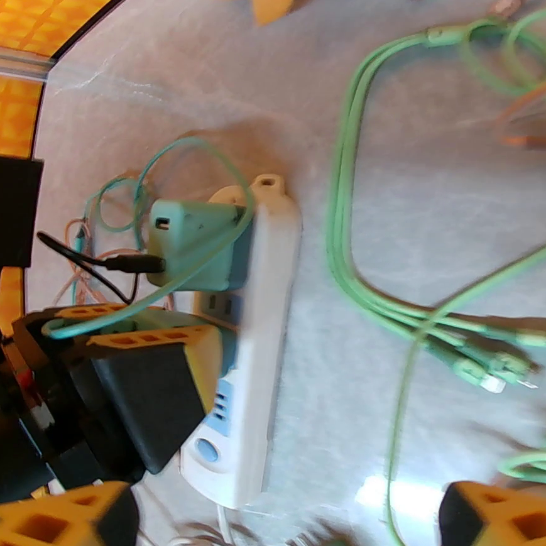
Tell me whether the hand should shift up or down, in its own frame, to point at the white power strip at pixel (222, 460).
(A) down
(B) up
A
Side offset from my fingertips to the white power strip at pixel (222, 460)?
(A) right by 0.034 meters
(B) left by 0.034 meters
B
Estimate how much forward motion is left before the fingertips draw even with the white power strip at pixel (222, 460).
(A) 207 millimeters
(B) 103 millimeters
B
